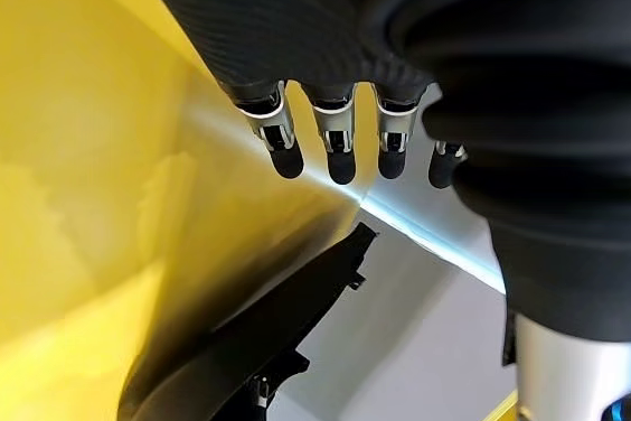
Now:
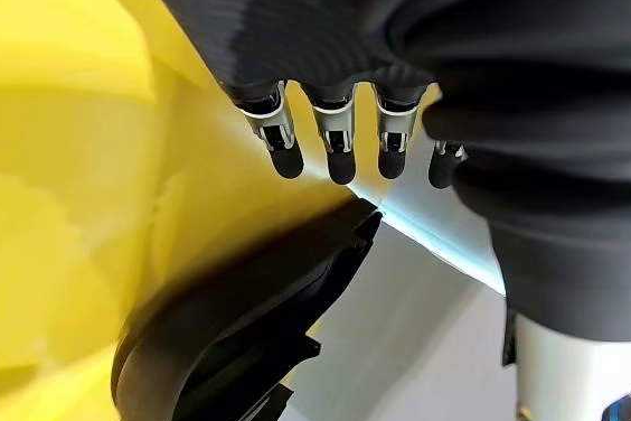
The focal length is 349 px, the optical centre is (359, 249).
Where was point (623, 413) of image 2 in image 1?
on the gripper
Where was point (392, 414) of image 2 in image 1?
[375, 394]
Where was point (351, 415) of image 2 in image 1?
[337, 396]
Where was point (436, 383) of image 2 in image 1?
[417, 363]
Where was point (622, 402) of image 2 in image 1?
on the gripper
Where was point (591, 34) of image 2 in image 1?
on the gripper
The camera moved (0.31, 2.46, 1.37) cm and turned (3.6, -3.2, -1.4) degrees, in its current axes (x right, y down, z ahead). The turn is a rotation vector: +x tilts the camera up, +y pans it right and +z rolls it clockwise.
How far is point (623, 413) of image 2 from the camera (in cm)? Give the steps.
In image 1: it moves with the camera, so can't triangulate
Depth ≈ 6.7 cm
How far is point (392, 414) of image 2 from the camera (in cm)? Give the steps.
In image 1: (375, 394)
Lens distortion: small
Corrected for the turn = (375, 394) rotated by (-3.6, 3.2, 1.4) degrees = (391, 422)
Shift in y = 422 - 414 = 8 px, too small to triangulate
Depth ≈ 86.5 cm
